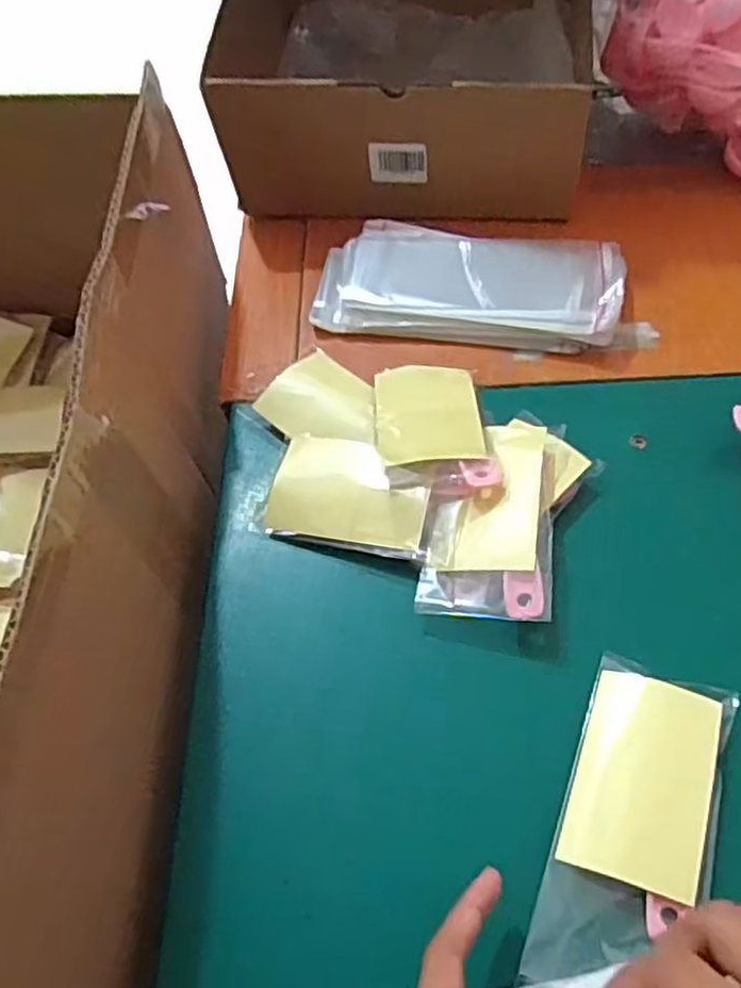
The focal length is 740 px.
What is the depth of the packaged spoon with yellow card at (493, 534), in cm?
40.9
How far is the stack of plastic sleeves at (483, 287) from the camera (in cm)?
51.3
